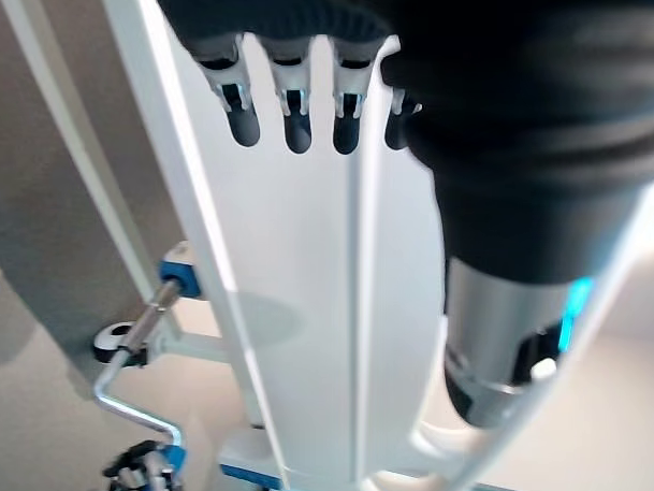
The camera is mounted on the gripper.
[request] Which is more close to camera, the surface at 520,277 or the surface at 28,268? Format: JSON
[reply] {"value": "surface at 520,277"}
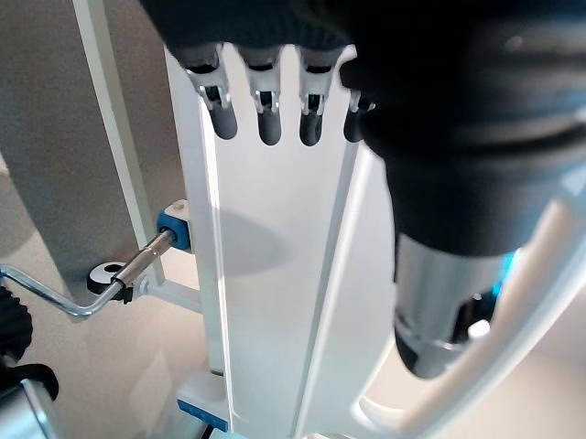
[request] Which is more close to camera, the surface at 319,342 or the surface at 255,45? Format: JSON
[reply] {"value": "surface at 255,45"}
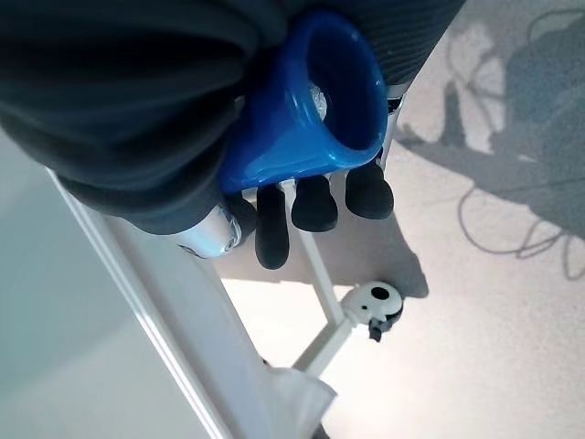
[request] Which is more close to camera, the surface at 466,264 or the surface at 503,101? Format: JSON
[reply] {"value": "surface at 503,101"}
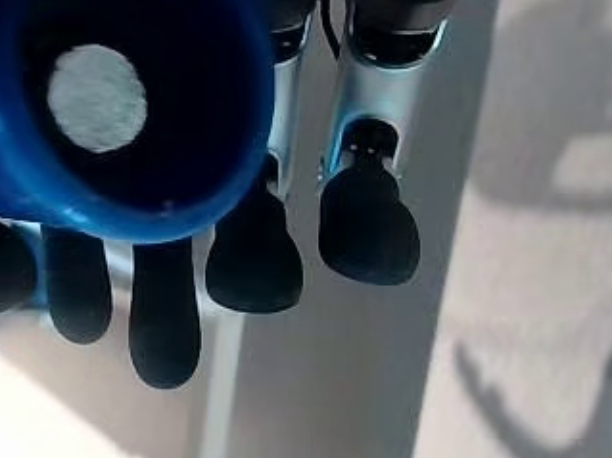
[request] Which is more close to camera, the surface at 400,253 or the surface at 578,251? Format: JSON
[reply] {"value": "surface at 400,253"}
